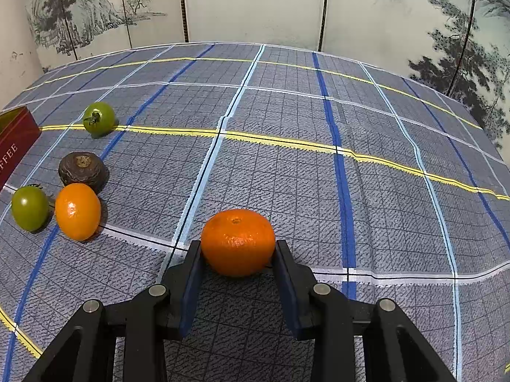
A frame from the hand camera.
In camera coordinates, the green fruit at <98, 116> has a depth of 189mm.
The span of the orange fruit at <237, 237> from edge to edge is 36mm.
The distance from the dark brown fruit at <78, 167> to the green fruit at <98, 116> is 77mm.
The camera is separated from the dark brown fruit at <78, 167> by 142mm.
